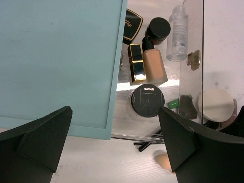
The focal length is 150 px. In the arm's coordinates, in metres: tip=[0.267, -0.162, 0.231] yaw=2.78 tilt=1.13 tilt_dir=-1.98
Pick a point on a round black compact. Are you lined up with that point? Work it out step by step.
Round black compact: pixel (148, 100)
Spot straight below the gripper: (114, 115)
Offset right in the image ≈ 0.063 m
Offset up in the image ≈ 0.031 m
Image right, in the arm's axes = (cos(yaw), sin(yaw)) = (cos(2.78), sin(2.78)) = (-0.935, 0.354)
Image up, in the arm's axes = (-sin(yaw), cos(yaw)) = (-0.354, -0.935)
Move = offset right × image right + offset up × image up = 0.063 × (-0.935, 0.354) + 0.031 × (-0.354, -0.935) = (-0.070, -0.007) m
New position = tip + move = (0.267, -0.162) + (-0.070, -0.007) = (0.197, -0.169) m
Length of the move = √((-0.070)² + (-0.007)²) = 0.070 m
Lined up (within 0.02 m)? 0.070 ≥ 0.02, so no
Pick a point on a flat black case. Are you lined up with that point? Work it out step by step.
Flat black case: pixel (132, 26)
Spot straight below the gripper: (114, 115)
Offset right in the image ≈ 0.037 m
Offset up in the image ≈ 0.185 m
Image right, in the arm's axes = (cos(yaw), sin(yaw)) = (cos(2.78), sin(2.78)) = (-0.935, 0.354)
Image up, in the arm's axes = (-sin(yaw), cos(yaw)) = (-0.354, -0.935)
Move = offset right × image right + offset up × image up = 0.037 × (-0.935, 0.354) + 0.185 × (-0.354, -0.935) = (-0.100, -0.160) m
New position = tip + move = (0.267, -0.162) + (-0.100, -0.160) = (0.167, -0.322) m
Length of the move = √((-0.100)² + (-0.160)²) = 0.189 m
Lined up (within 0.02 m)? 0.189 ≥ 0.02, so no
